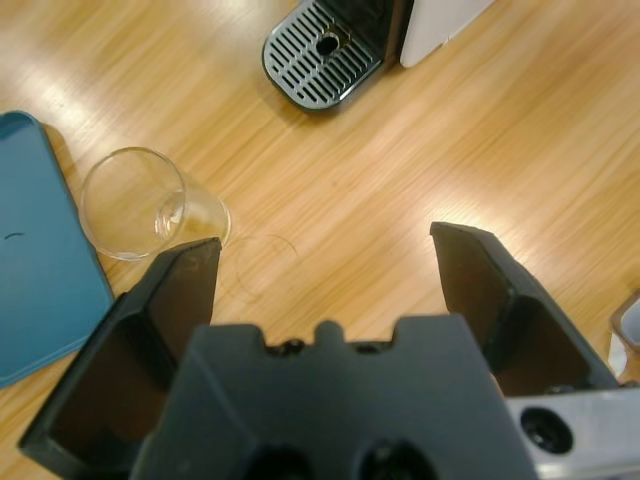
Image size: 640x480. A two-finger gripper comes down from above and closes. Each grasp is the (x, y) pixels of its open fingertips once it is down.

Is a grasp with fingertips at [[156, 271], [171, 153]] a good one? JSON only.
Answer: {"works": true}

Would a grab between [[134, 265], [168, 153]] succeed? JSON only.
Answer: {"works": true}

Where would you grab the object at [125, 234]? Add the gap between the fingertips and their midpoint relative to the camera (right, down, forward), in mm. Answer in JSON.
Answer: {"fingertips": [[133, 269], [170, 150]], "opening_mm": 90, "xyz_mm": [-126, -36, 214]}

